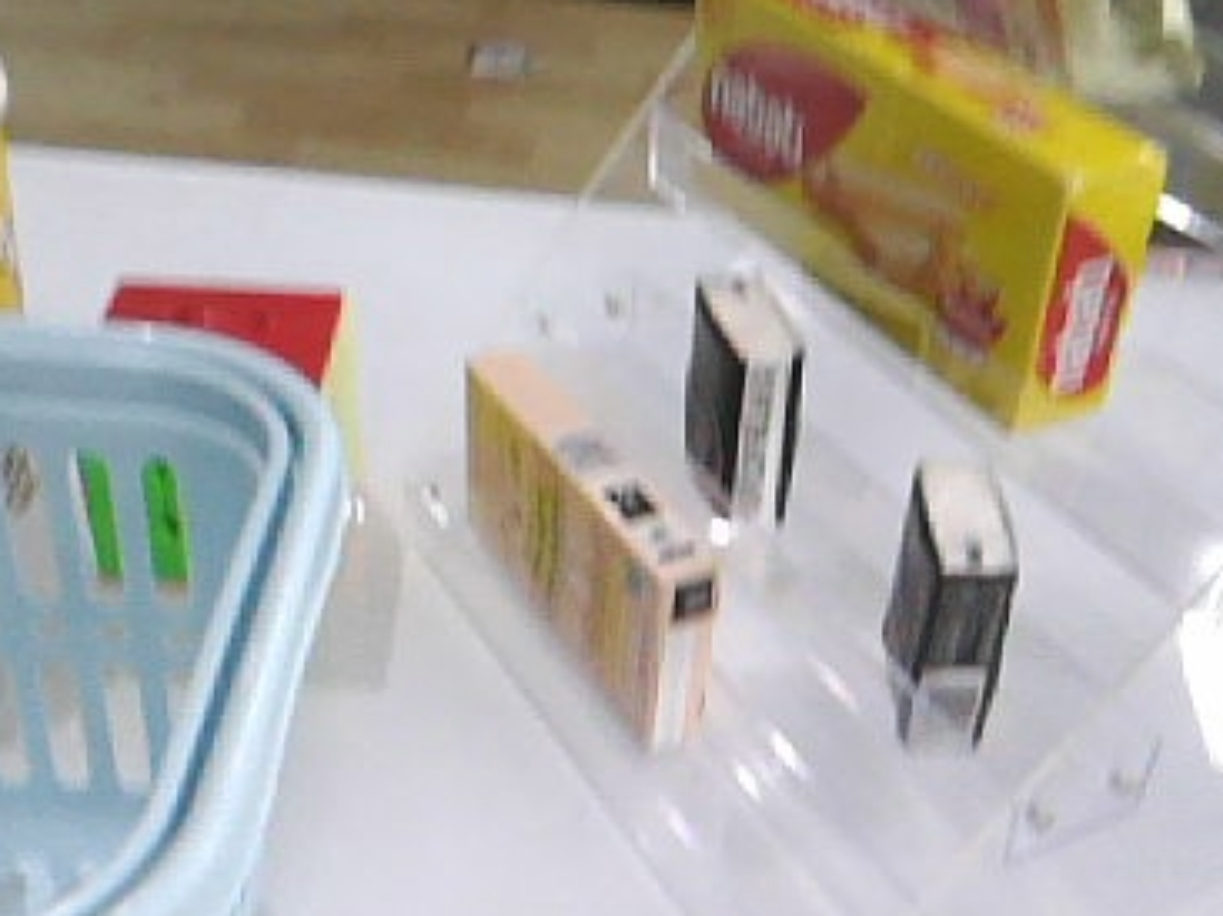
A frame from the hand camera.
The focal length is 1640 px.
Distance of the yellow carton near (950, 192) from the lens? 19.3 in
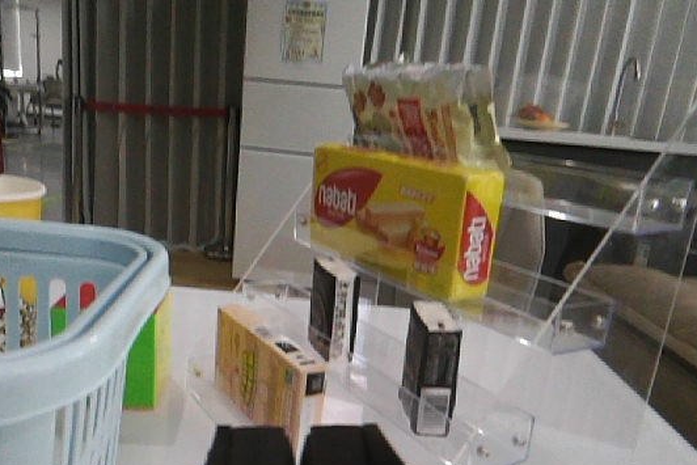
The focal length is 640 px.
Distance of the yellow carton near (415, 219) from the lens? 19.2 in
